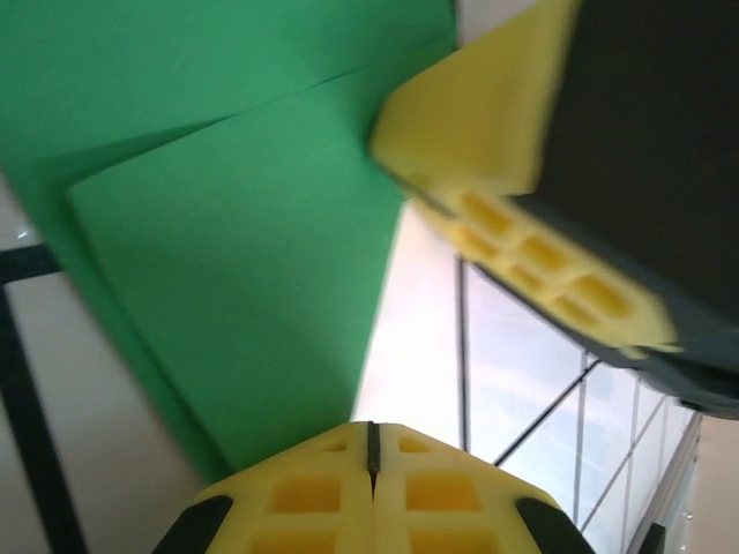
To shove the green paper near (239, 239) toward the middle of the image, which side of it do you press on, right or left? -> Left
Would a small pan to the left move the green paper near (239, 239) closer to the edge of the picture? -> No
